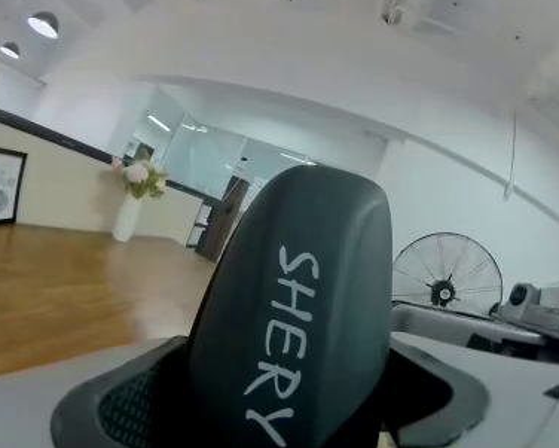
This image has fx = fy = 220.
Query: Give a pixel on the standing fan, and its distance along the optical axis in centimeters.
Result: 446,279, 121.2 centimeters
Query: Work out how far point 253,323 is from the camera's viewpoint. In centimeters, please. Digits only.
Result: 7.6
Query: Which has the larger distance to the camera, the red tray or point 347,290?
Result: Red tray not found
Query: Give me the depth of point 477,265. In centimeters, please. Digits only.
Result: 111.8
